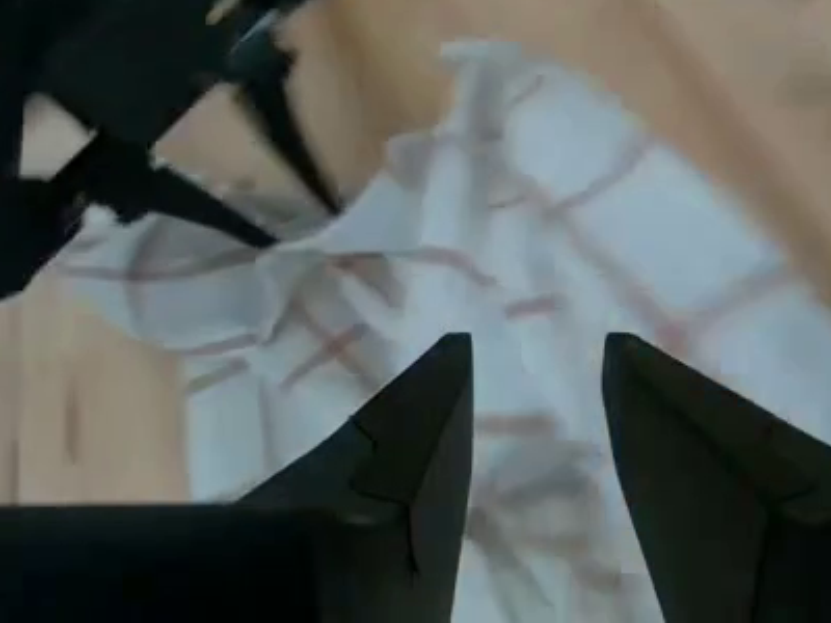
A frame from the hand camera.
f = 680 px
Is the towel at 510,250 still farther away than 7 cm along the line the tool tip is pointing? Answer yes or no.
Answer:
yes
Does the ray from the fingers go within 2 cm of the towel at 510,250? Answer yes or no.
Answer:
no
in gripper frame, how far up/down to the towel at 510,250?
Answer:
down: 3.8 cm
